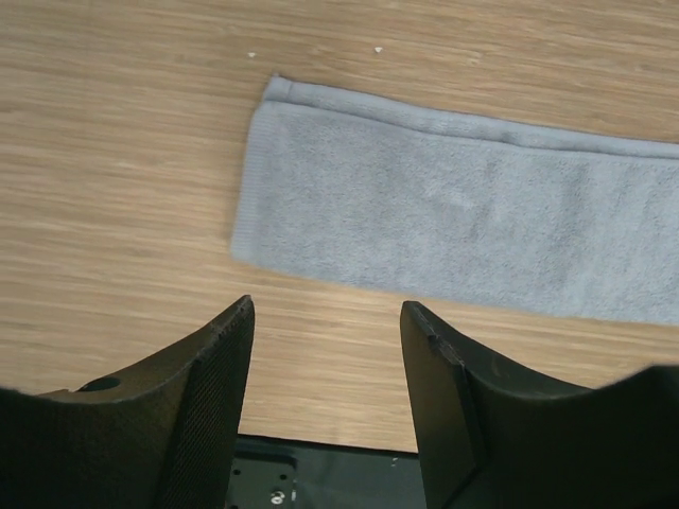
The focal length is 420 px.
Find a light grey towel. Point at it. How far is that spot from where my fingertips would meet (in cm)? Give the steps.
Where the fingertips would meet: pixel (331, 307), depth ~ 14.9 cm
Light grey towel: pixel (371, 191), depth ~ 29.4 cm
Forward = object depth - fingertip depth = 29.4 - 14.9 = 14.5 cm
Right of the fingertips ~ 2.5 cm
Down from the fingertips ~ -6.4 cm
Total distance = sqrt(forward**2 + right**2 + down**2) = sqrt(14.5**2 + 2.5**2 + (-6.4)**2) = 16.0 cm
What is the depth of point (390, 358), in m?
0.334
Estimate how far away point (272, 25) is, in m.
0.264
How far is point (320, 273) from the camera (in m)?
0.312
